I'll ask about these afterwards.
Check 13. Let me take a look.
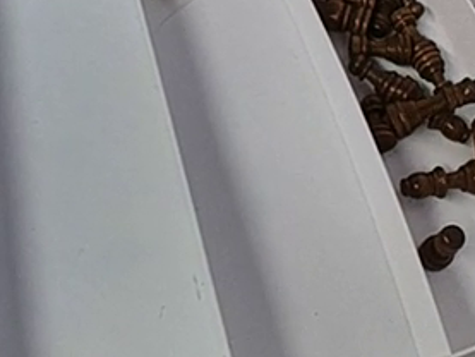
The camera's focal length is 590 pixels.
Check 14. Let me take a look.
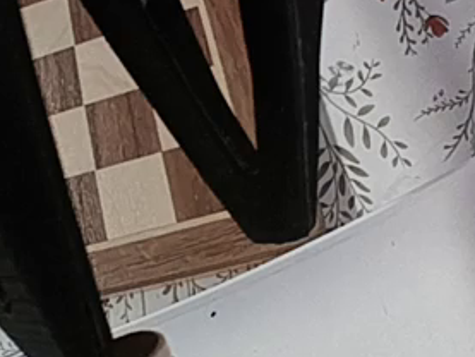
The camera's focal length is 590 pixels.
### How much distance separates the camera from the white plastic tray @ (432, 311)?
It's about 23.5 cm away.

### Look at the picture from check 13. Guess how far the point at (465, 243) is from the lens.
Somewhere near 25.6 cm.

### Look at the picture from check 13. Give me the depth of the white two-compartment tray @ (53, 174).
The camera is 26.6 cm from the white two-compartment tray @ (53, 174).

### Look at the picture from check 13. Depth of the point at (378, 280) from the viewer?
It's about 24.9 cm away.

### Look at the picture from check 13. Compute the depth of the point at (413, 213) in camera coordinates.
It's 26.1 cm away.

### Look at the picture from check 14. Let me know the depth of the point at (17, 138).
It's about 5.9 cm away.

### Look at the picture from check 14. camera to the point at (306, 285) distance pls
Roughly 24.4 cm from the viewpoint.

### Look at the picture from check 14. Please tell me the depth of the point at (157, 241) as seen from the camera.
It's 23.2 cm away.

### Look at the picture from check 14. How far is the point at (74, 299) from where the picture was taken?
Maybe 7.0 cm.

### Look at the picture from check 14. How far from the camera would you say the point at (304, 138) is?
It's 10.3 cm away.

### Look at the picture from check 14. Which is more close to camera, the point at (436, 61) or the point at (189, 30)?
The point at (189, 30) is closer.

